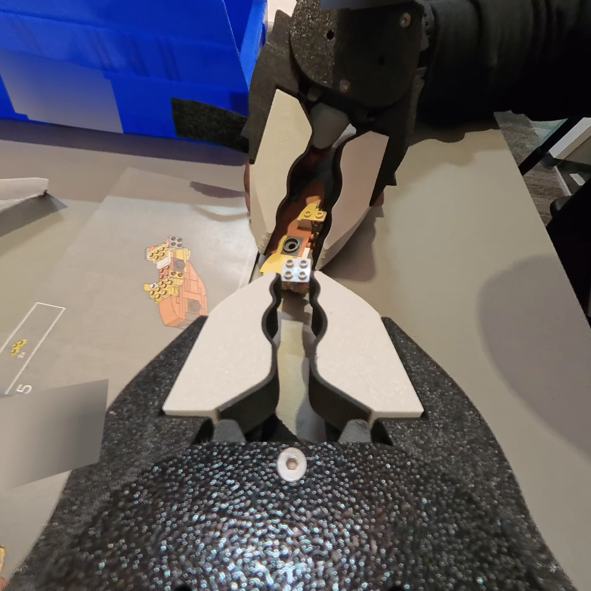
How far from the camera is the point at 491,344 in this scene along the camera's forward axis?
17.9cm

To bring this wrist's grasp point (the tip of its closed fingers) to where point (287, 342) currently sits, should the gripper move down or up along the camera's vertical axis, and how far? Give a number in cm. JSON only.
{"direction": "down", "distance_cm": 4.2}

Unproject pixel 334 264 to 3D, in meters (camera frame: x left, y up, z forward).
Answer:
(-0.031, 0.025, 0.195)

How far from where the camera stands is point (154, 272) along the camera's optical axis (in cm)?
17.1

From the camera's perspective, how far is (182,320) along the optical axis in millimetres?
158

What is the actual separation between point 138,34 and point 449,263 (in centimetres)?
28.0

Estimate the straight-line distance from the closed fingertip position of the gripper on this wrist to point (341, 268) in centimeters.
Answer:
6.4

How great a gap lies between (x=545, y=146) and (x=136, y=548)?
1119mm

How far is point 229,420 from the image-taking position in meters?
0.060

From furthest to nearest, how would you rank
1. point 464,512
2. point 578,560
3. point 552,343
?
point 552,343 > point 578,560 > point 464,512

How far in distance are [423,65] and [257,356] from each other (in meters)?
0.323

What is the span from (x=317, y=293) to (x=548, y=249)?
0.256 m

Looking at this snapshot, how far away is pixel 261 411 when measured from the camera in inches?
2.87

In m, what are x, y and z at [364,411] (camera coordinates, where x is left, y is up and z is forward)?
(-0.017, -0.029, 0.063)

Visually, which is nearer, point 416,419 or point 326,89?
point 416,419

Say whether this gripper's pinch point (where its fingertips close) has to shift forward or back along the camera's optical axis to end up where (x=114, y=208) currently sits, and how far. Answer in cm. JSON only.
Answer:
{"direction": "forward", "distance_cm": 4.9}

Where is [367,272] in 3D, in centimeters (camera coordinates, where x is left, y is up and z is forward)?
(-5.6, 1.8, 19.5)

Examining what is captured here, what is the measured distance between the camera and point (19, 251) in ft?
0.555

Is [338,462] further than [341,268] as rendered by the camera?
No

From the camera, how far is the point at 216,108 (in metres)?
0.165

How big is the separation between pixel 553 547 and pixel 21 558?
0.836 feet

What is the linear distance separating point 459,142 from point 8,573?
18.41 inches

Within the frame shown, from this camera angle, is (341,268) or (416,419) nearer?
(416,419)

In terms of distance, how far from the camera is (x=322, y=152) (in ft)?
0.620

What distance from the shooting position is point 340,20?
0.127m

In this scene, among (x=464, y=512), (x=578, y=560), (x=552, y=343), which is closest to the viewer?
(x=464, y=512)

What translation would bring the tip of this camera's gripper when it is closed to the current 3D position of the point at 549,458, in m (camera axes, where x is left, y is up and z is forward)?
(-0.154, -0.109, 0.007)
